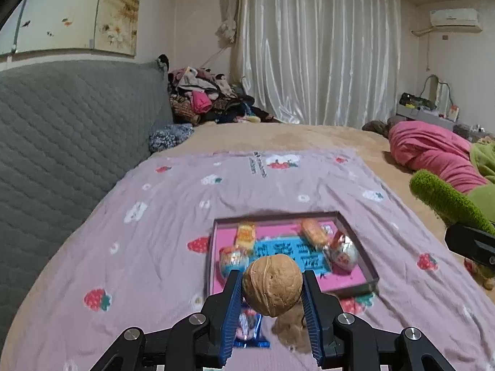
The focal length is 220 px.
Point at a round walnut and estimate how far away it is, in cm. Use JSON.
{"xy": [272, 280], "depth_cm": 10.6}
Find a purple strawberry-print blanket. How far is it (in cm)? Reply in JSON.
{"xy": [132, 267], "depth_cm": 39.1}
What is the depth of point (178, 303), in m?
0.341
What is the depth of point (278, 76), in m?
2.162
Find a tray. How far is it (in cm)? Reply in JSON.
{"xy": [278, 234], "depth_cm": 51.2}
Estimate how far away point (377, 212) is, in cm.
58.6
